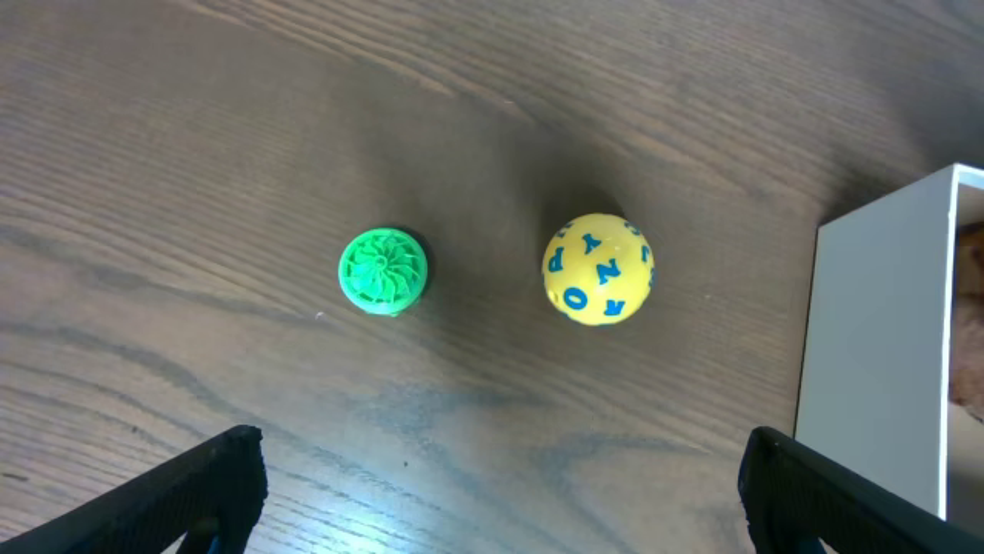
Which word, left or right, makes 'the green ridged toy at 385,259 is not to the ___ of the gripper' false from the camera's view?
left
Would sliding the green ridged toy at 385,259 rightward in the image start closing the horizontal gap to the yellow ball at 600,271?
yes
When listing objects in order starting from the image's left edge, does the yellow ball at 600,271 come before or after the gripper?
after
